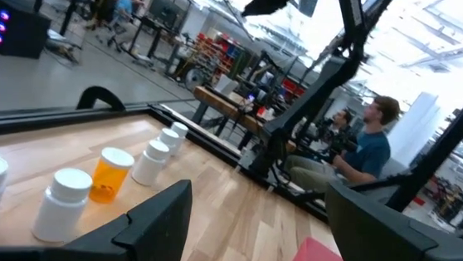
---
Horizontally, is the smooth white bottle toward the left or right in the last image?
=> left
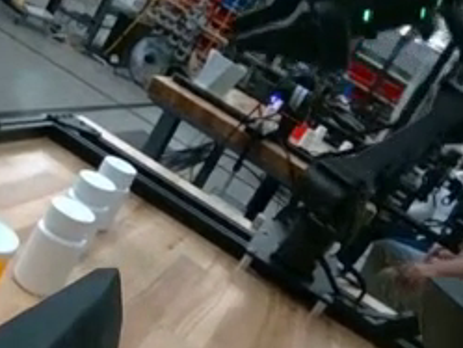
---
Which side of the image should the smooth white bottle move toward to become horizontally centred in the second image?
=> right
